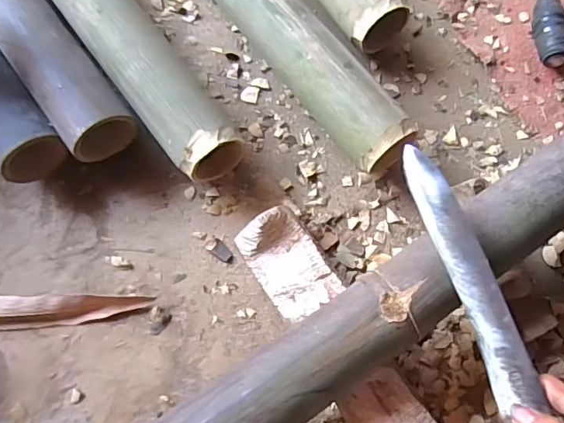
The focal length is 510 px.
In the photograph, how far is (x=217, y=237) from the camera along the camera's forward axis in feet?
1.779

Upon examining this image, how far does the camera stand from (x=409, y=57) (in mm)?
575

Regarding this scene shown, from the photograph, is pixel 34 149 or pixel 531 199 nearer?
pixel 531 199

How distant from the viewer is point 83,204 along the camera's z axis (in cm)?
55.9

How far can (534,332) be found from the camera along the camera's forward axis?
0.457 m

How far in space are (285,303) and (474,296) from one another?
0.177 metres

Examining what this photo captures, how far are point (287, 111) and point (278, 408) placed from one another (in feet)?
1.036

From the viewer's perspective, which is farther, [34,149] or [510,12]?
[510,12]

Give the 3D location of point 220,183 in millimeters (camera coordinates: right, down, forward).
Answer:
(-65, -31, 557)

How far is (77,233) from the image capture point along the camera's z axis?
556 mm

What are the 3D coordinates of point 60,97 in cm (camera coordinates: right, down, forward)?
(-20.8, -10.9, 49.8)

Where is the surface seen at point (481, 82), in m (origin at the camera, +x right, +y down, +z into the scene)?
(0.230, -0.149, 0.562)

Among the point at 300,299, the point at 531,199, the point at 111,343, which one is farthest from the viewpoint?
the point at 111,343

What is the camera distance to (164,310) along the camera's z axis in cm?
53.0

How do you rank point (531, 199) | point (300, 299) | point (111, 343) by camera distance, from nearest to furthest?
point (531, 199), point (300, 299), point (111, 343)

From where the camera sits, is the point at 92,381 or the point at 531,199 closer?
the point at 531,199

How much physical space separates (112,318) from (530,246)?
1.328 feet

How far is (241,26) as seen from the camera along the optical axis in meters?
0.561

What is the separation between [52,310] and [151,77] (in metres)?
0.247

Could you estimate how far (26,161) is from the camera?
1.708ft

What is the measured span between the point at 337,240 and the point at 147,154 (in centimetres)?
22.4

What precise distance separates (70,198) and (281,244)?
0.237m

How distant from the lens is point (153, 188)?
0.559 meters
